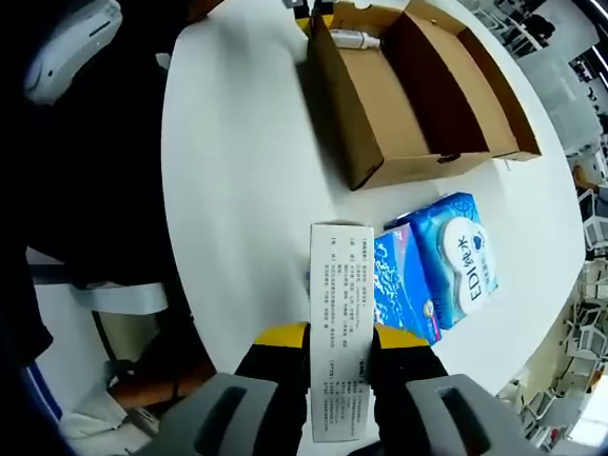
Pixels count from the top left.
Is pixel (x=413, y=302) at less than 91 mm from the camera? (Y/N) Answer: N
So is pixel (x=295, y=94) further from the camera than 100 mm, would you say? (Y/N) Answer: Y
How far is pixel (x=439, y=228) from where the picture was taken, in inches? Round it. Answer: around 8 in
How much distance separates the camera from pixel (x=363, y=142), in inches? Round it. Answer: around 8 in
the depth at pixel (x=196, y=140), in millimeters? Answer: around 248 mm
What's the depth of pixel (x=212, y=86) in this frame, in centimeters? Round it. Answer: around 26 cm
